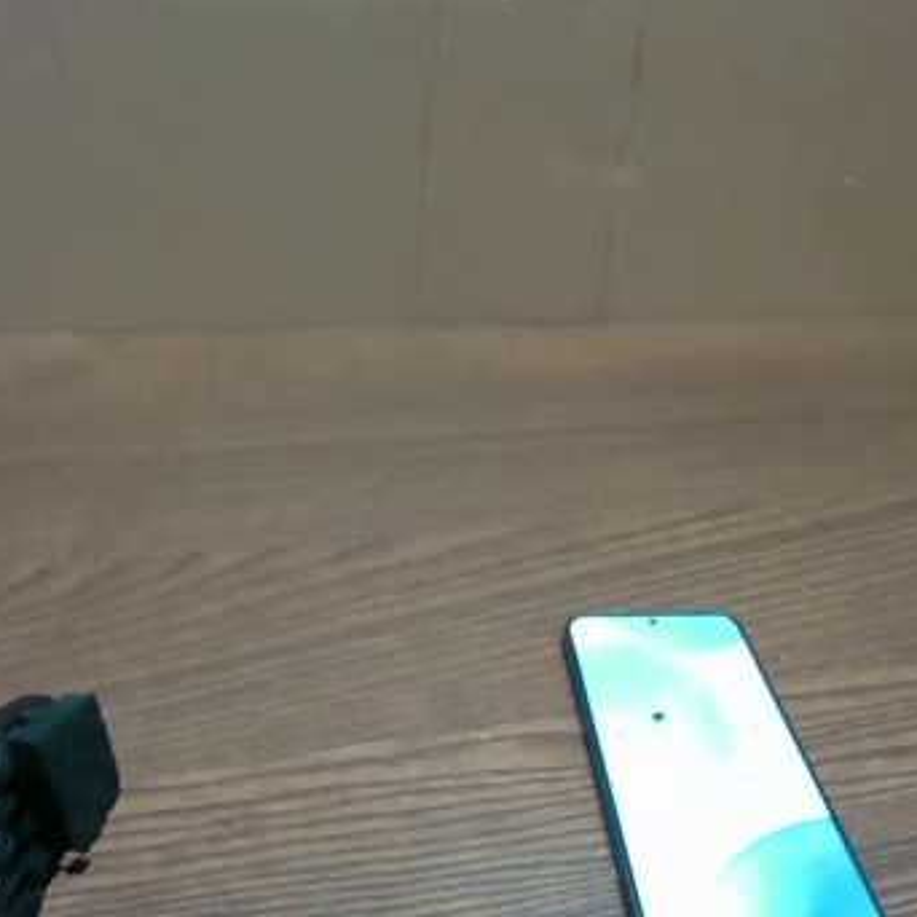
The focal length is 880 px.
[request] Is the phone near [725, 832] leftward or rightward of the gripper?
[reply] Right.
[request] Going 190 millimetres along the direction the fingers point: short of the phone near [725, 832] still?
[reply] No.
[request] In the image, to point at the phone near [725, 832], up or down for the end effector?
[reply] Down.
